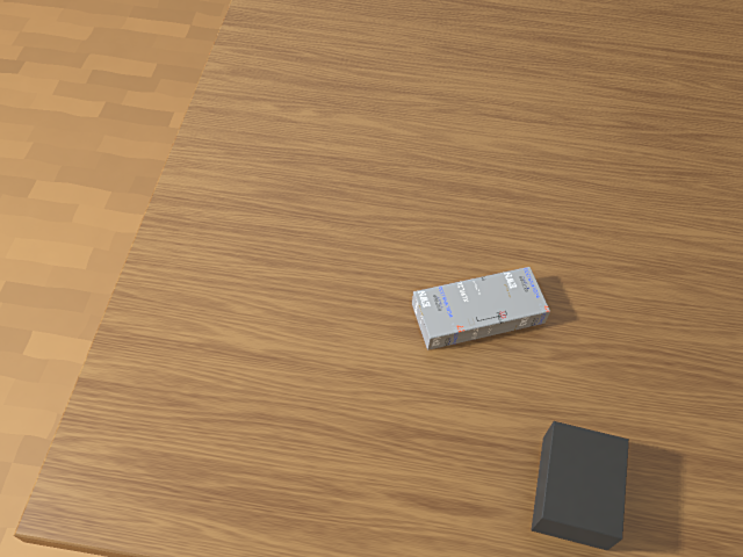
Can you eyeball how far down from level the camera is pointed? About 57 degrees.
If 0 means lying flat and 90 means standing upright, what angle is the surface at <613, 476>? About 0 degrees.
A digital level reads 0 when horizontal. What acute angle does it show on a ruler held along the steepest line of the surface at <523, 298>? About 0 degrees.
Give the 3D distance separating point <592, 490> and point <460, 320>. About 20.8 cm.
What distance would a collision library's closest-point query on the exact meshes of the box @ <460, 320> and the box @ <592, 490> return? About 11.9 cm.
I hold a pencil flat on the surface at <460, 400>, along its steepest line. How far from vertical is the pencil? About 90 degrees.
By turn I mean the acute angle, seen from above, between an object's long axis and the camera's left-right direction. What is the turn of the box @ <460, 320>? About 15 degrees.
